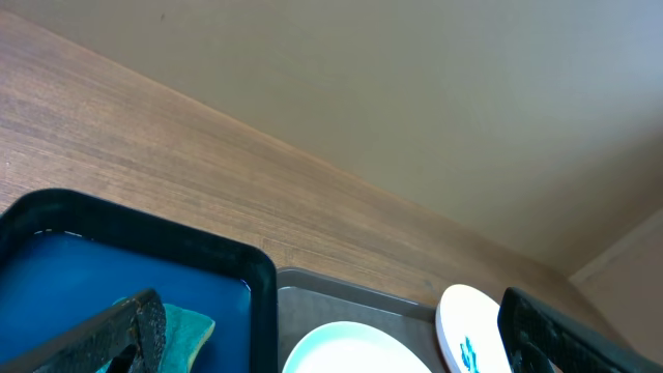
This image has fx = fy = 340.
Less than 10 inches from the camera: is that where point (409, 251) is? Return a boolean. False
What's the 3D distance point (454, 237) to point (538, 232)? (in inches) 12.0
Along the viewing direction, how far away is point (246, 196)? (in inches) 16.8
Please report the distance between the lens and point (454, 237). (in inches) 28.3
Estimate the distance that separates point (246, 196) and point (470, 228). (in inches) 23.7
